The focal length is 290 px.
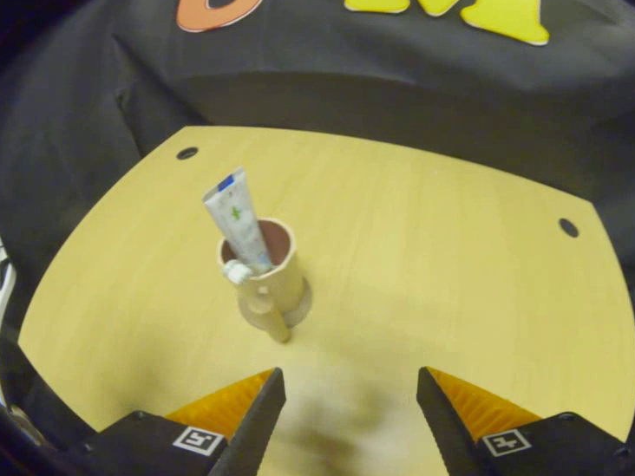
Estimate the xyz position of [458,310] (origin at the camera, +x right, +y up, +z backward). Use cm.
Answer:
(18.0, -10.6, -31.6)

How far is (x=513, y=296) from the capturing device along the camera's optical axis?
1.041 ft

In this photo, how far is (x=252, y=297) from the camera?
245mm

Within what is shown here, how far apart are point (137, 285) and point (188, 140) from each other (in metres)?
0.498

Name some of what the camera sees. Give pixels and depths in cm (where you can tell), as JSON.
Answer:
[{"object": "toothbrush", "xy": [237, 271]}, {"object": "desk", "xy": [458, 283], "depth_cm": 34.3}]

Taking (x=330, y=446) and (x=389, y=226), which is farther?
(x=389, y=226)

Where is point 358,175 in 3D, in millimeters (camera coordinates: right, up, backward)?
(75, 134, -511)

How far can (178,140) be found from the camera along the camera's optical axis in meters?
0.684

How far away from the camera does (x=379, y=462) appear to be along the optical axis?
0.198 metres

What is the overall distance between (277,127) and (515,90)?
0.517m

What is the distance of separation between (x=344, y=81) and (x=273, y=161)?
0.233 metres

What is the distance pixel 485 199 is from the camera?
1.491 feet

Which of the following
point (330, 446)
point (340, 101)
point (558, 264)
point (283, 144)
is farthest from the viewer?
point (283, 144)

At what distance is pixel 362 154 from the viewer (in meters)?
0.561

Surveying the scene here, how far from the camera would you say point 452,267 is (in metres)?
0.361

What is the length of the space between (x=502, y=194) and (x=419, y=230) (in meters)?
0.231

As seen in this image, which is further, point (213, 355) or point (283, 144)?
point (283, 144)

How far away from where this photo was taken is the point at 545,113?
1.065ft
